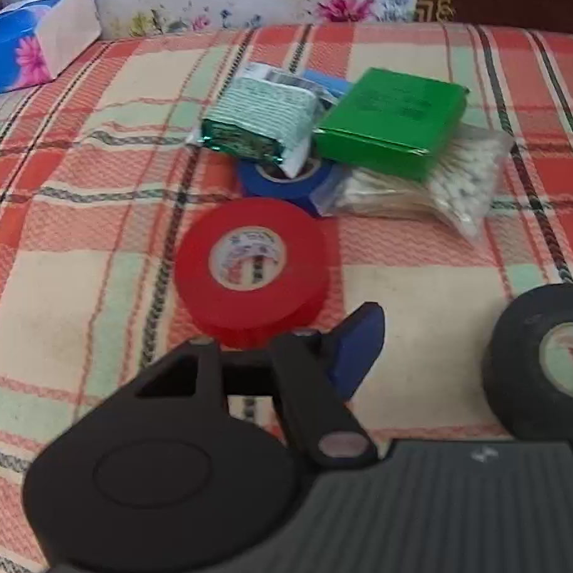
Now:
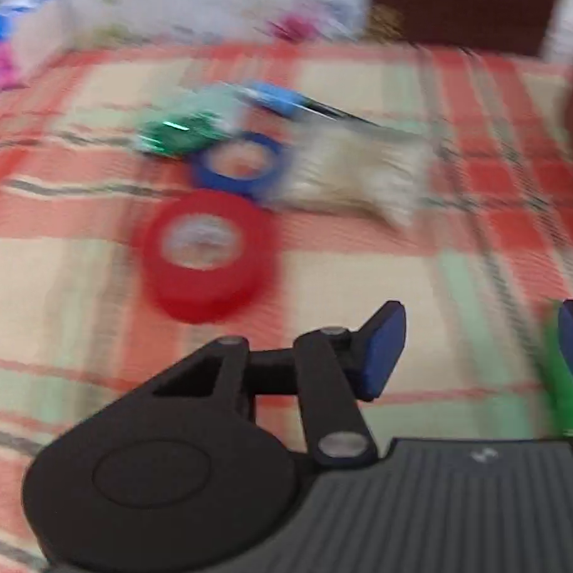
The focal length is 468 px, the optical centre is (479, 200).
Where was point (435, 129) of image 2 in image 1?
[499, 122]
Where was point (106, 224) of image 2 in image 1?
[145, 234]
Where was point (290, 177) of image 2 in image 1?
[347, 180]
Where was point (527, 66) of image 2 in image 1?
out of view
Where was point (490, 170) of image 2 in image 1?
[558, 167]
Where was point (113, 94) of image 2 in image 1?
[150, 87]
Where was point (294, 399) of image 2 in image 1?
hidden
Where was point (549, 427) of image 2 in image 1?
out of view
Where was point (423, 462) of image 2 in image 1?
on the gripper
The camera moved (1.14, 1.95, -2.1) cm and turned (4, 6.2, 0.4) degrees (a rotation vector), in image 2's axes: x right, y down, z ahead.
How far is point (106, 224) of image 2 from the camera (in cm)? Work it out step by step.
Same point in image 1: (145, 234)
Lens distortion: too large to triangulate
Depth by eye ≈ 19.9 cm
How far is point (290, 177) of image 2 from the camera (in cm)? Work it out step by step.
Same point in image 1: (347, 180)
Lens distortion: too large to triangulate
Depth by eye ≈ 24.9 cm
